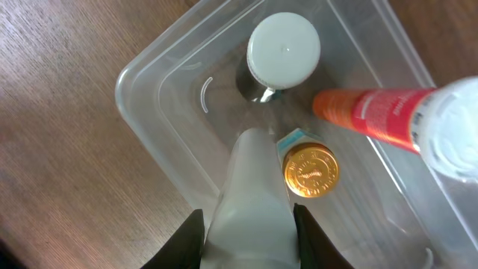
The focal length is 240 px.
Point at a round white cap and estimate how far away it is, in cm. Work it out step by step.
Pixel: (284, 48)
Endpoints: (247, 65), (319, 41)
Size in the image = √((319 − 247)² + (65 − 41)²) = 76 px
Real size ≈ 3.0 cm
Depth = focal length × real size ÷ size in the image = 240 × 3.0 ÷ 76 = 9.5 cm
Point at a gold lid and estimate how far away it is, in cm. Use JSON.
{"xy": [310, 171], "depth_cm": 17.0}
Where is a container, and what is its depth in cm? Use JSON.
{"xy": [123, 78], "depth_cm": 21.9}
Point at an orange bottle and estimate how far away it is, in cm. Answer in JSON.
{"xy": [373, 112], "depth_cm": 11.8}
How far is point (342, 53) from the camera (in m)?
0.206
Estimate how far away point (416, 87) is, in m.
0.209
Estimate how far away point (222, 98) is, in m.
0.218
